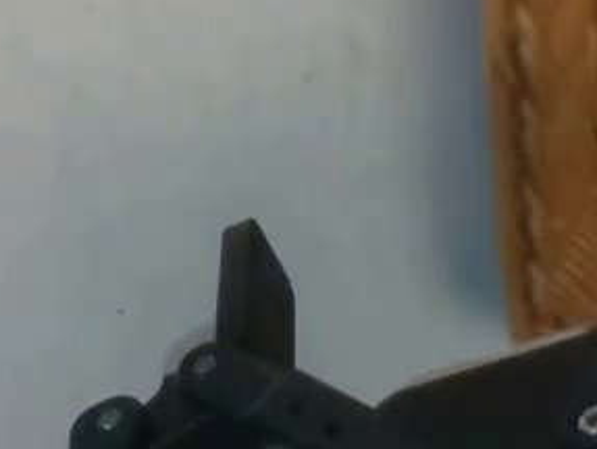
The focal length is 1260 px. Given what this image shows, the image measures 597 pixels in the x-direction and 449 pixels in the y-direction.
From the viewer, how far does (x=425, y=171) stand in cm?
39.8

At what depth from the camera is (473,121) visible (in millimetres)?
388

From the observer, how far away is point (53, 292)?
426 millimetres

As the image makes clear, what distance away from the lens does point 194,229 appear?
41.1 centimetres

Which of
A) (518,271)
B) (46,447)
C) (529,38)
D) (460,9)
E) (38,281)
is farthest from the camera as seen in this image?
(46,447)

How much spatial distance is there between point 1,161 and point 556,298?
0.578ft

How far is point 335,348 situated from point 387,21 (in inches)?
4.76

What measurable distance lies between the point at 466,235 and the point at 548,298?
0.07 meters

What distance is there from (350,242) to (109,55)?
0.319 ft

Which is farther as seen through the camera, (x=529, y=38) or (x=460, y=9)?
(x=460, y=9)

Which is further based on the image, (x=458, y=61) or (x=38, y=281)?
(x=38, y=281)

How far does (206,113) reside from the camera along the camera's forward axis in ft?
1.27

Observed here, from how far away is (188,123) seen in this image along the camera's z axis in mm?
391

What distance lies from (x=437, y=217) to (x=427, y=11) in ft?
0.23

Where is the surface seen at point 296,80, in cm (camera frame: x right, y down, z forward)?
(-0.1, -4.3, 38.2)

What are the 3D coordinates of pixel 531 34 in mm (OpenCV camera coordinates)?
(55, -45, 307)

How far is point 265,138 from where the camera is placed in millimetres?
393

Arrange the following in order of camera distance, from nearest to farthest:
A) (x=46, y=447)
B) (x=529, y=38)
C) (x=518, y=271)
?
(x=529, y=38) < (x=518, y=271) < (x=46, y=447)

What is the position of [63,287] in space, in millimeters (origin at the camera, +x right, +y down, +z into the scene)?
(-79, 21, 425)

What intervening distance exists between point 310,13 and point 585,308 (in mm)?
116

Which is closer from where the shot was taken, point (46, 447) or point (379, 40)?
point (379, 40)

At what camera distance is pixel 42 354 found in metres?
0.44

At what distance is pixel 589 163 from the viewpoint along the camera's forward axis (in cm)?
37.3
